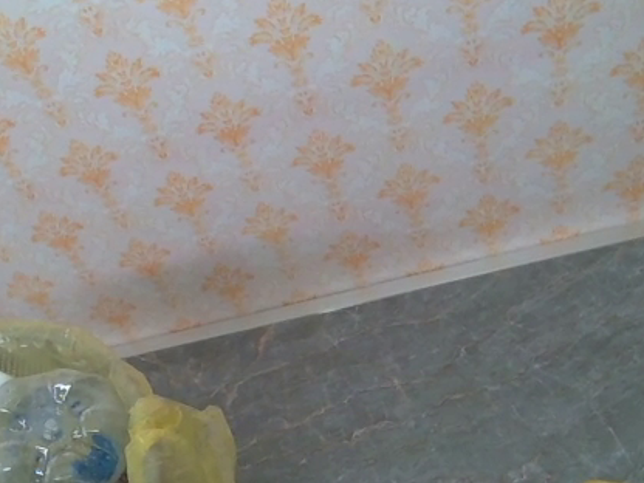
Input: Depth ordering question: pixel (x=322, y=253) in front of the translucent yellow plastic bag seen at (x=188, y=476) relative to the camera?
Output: No.
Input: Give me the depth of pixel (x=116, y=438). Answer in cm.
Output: I'd say 24.4 centimetres.
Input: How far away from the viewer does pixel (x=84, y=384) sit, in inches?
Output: 9.9 inches from the camera.
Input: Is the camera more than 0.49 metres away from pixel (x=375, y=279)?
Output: Yes.
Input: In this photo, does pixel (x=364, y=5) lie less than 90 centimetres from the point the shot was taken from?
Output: Yes.
